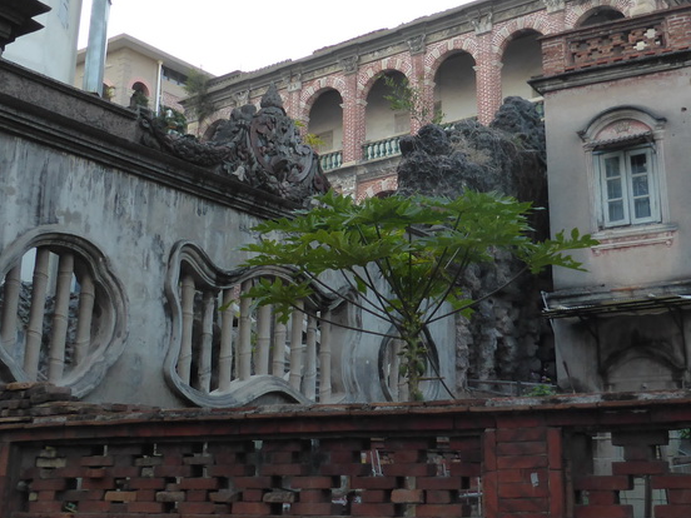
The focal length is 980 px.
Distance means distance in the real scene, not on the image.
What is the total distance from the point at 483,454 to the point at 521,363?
1171 cm

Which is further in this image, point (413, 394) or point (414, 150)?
point (414, 150)

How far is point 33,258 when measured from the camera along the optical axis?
940cm

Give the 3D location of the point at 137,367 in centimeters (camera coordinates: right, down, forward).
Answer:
(-177, 92, 872)

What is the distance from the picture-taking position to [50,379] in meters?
8.06

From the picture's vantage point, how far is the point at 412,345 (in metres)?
7.55

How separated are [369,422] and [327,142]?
3055cm

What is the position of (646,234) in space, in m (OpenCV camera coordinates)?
(4.98, -0.39, 15.78)

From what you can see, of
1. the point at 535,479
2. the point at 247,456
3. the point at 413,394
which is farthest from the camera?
the point at 413,394

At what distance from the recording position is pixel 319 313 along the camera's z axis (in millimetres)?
10799

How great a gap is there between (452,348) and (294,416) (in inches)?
336

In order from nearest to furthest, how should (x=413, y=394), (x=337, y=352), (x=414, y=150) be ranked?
(x=413, y=394), (x=337, y=352), (x=414, y=150)

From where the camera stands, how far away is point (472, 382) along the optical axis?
14504 millimetres

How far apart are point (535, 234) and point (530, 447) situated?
1395 cm

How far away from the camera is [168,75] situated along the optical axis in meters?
43.1

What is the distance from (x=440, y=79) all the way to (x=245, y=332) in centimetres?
2429

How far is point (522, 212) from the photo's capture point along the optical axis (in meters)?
8.57

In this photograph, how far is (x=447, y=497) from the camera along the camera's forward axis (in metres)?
5.10

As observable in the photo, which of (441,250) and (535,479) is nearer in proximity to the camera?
(535,479)

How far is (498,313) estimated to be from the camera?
52.7 ft

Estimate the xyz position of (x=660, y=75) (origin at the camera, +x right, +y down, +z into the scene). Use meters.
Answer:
(5.37, -3.12, 16.12)

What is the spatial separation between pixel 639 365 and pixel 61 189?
420 inches
